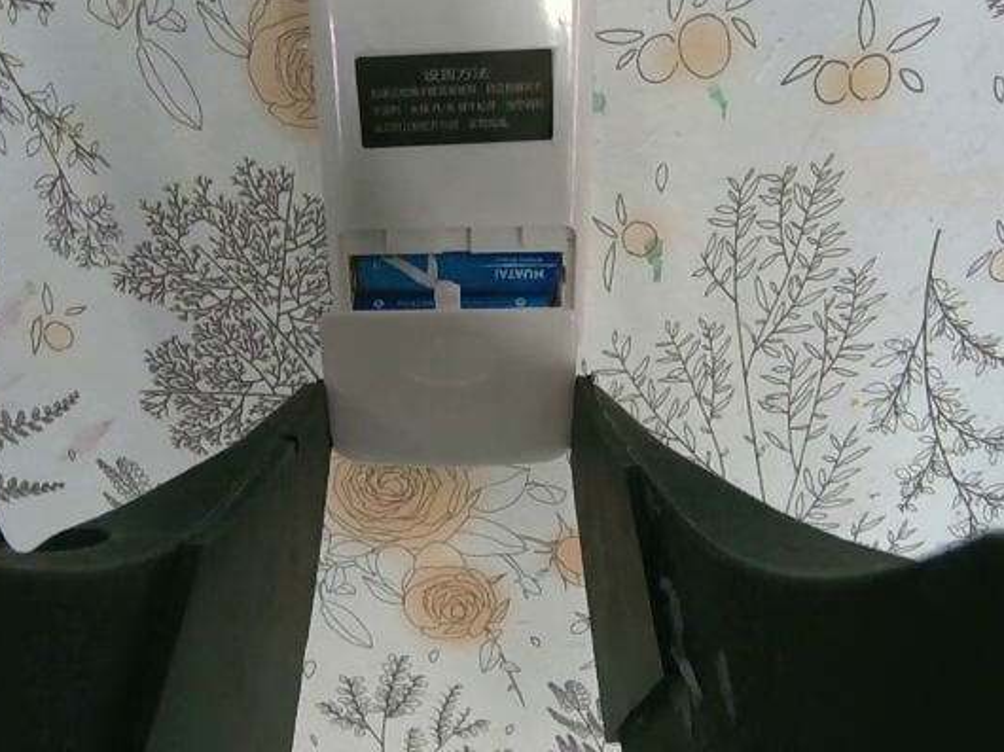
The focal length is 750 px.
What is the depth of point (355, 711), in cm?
22.2
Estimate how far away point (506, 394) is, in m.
0.149
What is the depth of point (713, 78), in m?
0.157
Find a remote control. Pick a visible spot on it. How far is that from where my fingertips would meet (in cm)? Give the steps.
Where the fingertips would meet: pixel (454, 401), depth ≈ 14.9 cm
Remote control: pixel (446, 14), depth ≈ 13.5 cm
Forward = object depth - fingertip depth = 13.5 - 14.9 = -1.4 cm
Right of the fingertips ≈ -0.1 cm
Down from the fingertips ≈ -7.2 cm
Distance = √(forward² + right² + down²) = √((-1.4)² + (-0.1)² + (-7.2)²) = 7.3 cm
